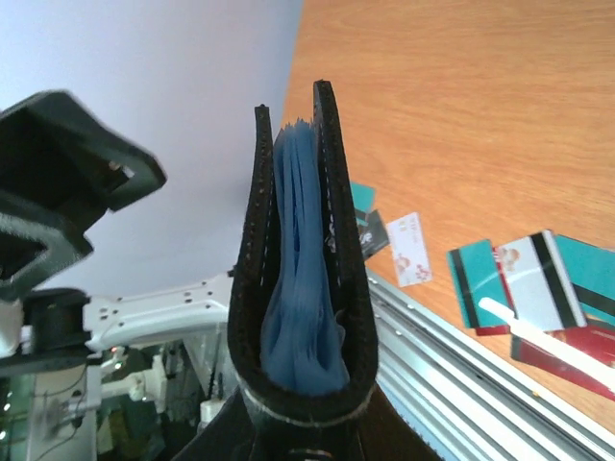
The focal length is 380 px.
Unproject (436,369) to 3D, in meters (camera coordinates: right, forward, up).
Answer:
(0.152, 0.433, -0.163)

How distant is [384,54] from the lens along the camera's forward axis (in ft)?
1.673

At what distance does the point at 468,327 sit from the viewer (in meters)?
0.400

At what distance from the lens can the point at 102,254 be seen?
73.8cm

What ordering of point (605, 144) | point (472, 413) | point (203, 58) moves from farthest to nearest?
point (203, 58), point (472, 413), point (605, 144)

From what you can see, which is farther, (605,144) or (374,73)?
(374,73)

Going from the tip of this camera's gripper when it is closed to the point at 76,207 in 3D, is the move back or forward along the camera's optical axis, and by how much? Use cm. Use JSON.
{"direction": "forward", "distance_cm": 10.9}

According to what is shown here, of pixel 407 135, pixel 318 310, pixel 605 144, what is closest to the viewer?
pixel 318 310

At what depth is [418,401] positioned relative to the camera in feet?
1.480

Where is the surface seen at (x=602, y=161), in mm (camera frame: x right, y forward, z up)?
(242, 303, 53)

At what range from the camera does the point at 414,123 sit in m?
0.467

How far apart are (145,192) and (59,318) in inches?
15.04

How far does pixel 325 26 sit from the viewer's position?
24.72 inches

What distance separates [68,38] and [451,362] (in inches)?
28.39

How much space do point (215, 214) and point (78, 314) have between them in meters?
0.392

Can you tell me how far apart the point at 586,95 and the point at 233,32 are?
0.603 metres

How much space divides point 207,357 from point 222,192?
52.6 cm

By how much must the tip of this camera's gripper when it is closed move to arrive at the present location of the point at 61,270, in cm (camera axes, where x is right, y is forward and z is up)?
(-10.1, 5.8, 1.6)

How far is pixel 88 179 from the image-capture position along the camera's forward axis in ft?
0.662

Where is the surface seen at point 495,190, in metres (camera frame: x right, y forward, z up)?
(0.192, 0.378, 0.037)

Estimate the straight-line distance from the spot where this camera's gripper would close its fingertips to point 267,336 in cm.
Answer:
4.9

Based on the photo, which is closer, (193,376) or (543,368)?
(543,368)

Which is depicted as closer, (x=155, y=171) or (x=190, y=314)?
(x=155, y=171)

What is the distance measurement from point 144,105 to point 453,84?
1.734 feet

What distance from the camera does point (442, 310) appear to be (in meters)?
0.428

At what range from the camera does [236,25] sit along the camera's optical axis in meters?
0.710

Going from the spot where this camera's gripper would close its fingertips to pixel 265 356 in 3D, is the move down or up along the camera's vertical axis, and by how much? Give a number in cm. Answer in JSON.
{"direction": "up", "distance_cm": 1.8}
